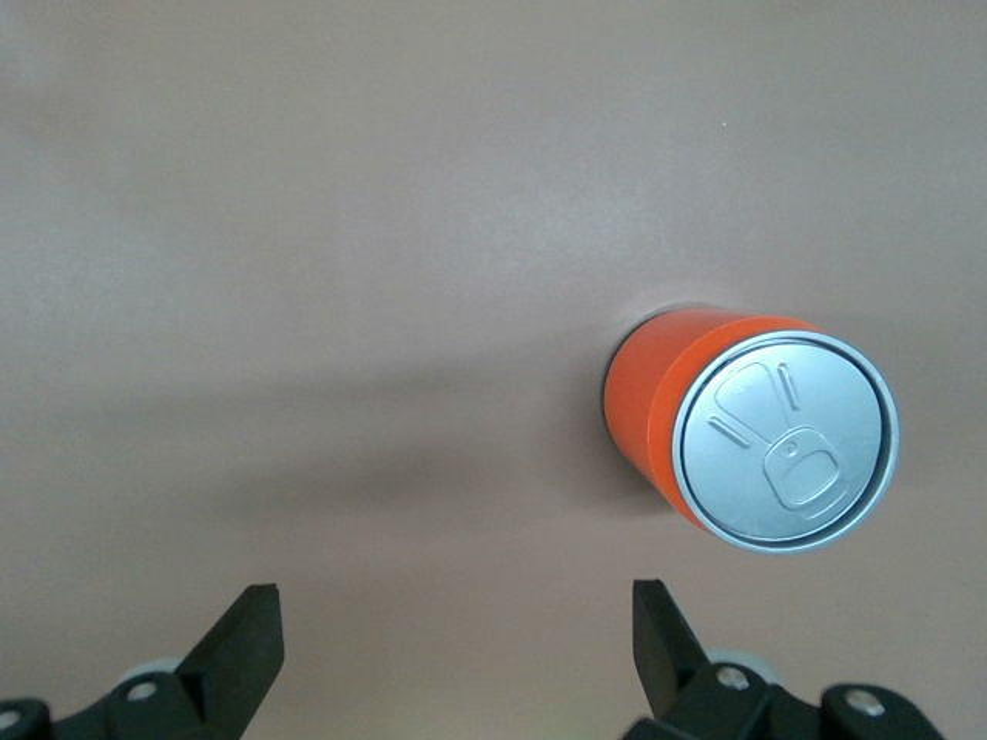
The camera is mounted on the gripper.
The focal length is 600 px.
Is the can at x=759, y=423 to your left, gripper-wise? Format: JSON
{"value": false}
How far ahead, along the approach direction, is the can at x=759, y=423 from the gripper fingers (m)? Format: JSON
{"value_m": 0.261}
